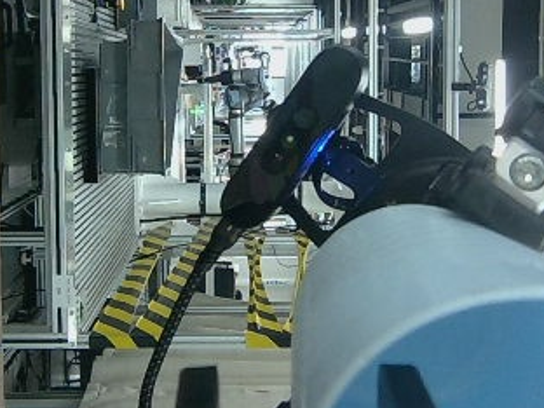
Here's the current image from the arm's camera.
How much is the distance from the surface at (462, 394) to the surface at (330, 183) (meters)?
About 0.155 meters.

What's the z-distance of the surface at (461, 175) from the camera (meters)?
That's 0.243 meters.

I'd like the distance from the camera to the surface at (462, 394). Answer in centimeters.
I'd estimate 22.1 centimeters.

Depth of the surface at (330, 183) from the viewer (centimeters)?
I'd estimate 36.3 centimeters.

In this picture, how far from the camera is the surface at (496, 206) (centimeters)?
It's about 23.5 centimeters away.

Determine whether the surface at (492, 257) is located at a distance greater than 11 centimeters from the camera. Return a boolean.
True

